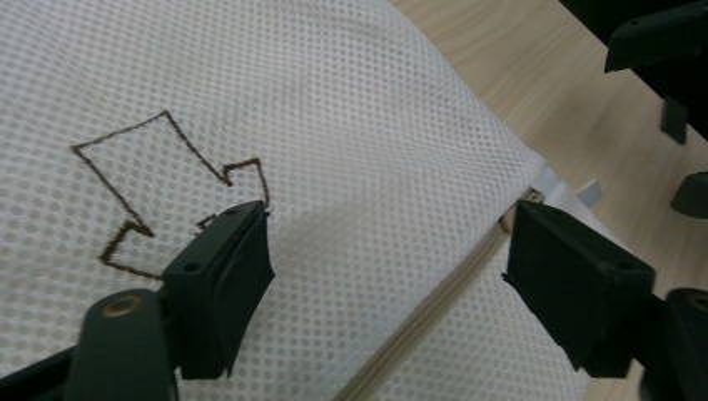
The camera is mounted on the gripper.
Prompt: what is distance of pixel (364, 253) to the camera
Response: about 14.5 centimetres

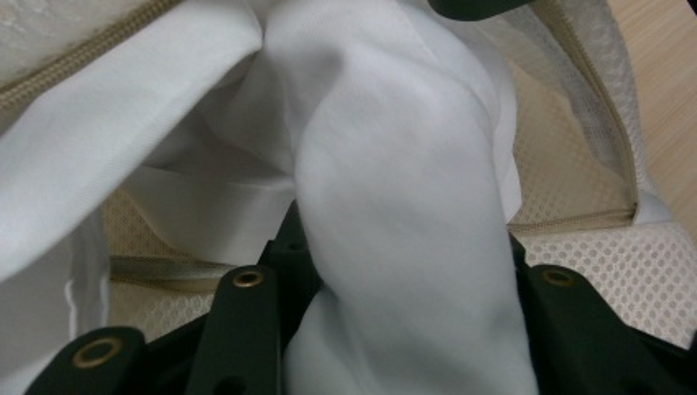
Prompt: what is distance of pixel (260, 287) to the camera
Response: about 6.7 centimetres

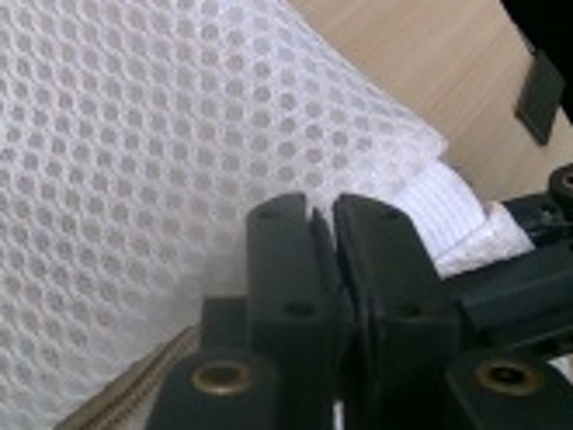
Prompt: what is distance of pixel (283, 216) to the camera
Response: about 9.9 centimetres

